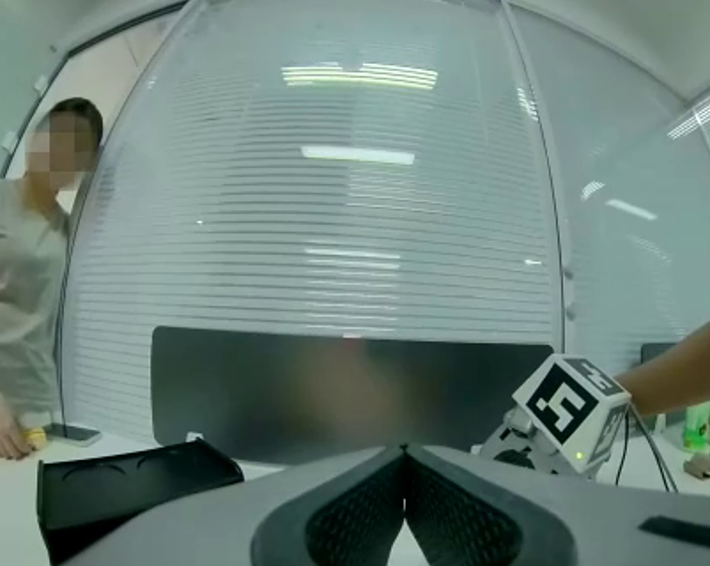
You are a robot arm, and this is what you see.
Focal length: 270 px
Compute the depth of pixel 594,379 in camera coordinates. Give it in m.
0.157

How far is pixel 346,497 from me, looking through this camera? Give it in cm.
6.2

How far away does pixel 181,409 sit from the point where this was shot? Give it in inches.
17.4

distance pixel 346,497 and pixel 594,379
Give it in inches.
8.7

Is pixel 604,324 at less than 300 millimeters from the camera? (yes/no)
No.

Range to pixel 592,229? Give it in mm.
517

